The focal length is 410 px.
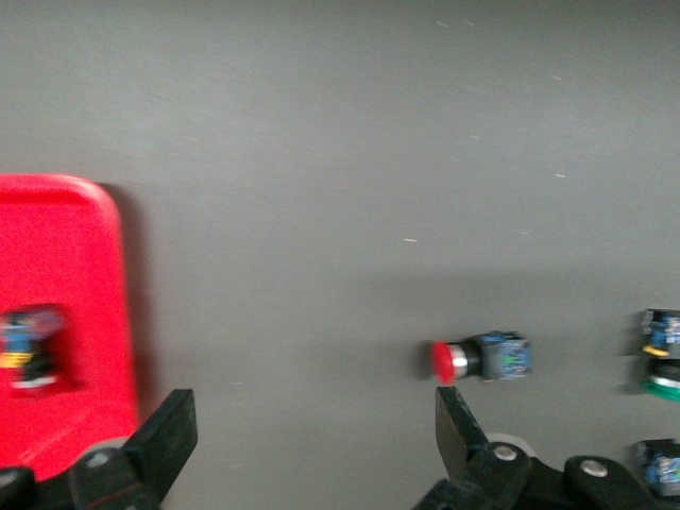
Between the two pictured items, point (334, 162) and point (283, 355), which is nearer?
point (334, 162)

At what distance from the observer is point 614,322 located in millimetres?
389

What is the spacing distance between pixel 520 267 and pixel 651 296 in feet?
0.433

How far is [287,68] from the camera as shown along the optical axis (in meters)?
0.347

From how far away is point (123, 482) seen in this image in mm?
93

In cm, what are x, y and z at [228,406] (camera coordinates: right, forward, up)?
(-10.9, 39.1, -14.0)

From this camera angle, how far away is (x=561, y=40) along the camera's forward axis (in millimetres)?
349

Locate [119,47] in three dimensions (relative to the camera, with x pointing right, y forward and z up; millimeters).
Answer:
(-187, 341, 178)

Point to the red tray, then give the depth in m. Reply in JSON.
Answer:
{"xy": [65, 243], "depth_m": 0.362}

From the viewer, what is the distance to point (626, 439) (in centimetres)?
40.7

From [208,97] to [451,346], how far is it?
0.990ft

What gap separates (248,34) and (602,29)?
30.2 centimetres

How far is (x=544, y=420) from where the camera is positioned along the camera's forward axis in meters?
0.402

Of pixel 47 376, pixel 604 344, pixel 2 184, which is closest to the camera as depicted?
pixel 2 184

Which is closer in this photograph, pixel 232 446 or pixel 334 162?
pixel 334 162

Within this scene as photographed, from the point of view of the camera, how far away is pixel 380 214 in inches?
14.49

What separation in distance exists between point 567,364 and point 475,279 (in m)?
0.127

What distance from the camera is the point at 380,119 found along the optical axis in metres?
0.356
